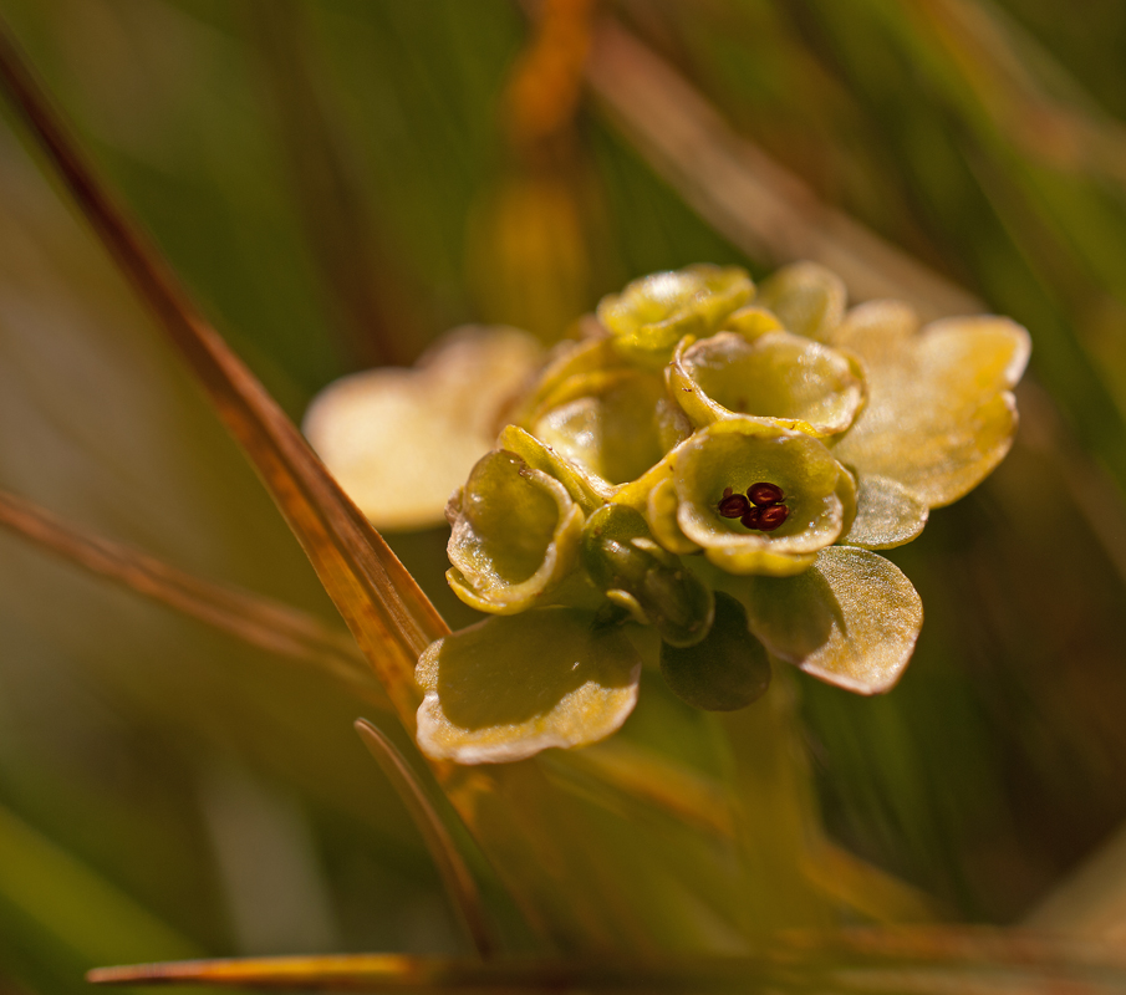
In three-dimensional space, how far apart are the chrysosplenium peltatum specimen near x=711, y=503 and the green leaf near x=525, y=687? Roughly is fine. Reply in plain English.

About 6 millimetres, straight-line.

depth of the chrysosplenium peltatum specimen near x=711, y=503
Roughly is fine. Reply in plain English.

37 millimetres, roughly.

